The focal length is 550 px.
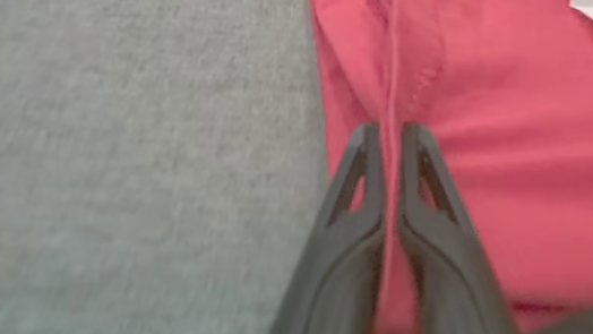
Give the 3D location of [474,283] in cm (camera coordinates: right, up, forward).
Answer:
(2.2, -1.5, 7.0)

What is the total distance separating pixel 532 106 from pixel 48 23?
126mm

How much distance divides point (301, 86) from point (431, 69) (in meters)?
0.034

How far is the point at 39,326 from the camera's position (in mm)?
110

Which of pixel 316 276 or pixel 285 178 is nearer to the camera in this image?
pixel 316 276

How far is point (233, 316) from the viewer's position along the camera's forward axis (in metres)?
0.112

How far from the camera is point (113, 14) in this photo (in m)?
0.155

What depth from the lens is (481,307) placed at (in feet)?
0.219

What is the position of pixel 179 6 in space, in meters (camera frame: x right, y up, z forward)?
(-0.033, 0.045, 0.159)

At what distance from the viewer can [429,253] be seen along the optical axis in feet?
0.249

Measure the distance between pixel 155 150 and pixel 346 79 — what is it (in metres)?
0.046

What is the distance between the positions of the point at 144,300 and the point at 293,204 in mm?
34

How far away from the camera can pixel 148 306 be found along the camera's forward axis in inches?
4.43

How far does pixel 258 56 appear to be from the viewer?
0.149 m

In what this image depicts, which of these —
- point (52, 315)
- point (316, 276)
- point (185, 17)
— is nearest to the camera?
point (316, 276)

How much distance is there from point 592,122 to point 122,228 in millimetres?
108

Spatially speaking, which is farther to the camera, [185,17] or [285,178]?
[185,17]

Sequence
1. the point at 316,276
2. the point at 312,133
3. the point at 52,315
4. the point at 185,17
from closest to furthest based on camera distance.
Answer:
the point at 316,276, the point at 52,315, the point at 312,133, the point at 185,17

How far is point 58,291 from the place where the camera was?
113 mm

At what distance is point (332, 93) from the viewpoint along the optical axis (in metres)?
0.137

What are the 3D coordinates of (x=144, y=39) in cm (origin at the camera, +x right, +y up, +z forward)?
(-3.9, 3.4, 15.1)

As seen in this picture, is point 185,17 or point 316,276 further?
point 185,17
